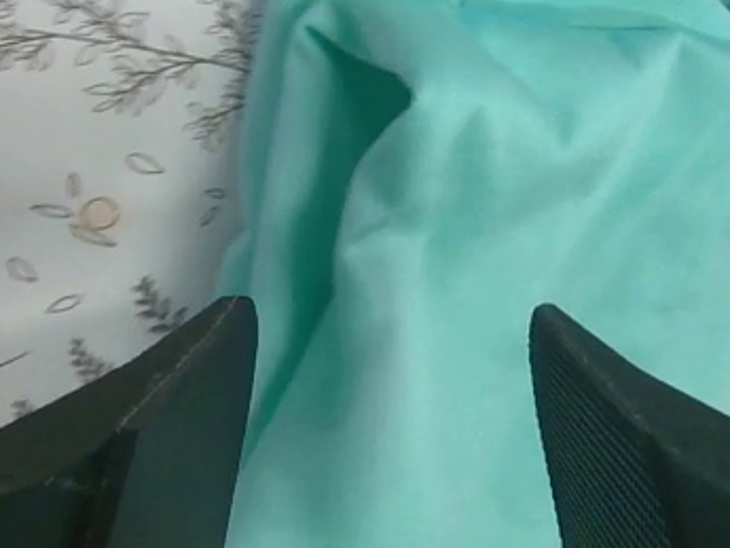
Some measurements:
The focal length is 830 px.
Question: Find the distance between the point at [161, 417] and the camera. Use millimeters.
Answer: 96 millimeters

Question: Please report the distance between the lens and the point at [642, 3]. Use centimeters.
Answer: 20.7 centimeters

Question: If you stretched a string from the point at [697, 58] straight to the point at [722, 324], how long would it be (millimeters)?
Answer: 85 millimeters

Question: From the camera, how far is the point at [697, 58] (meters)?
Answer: 0.210 meters

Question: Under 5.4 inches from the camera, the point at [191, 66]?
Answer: nope

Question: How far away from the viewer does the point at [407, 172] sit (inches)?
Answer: 6.3 inches

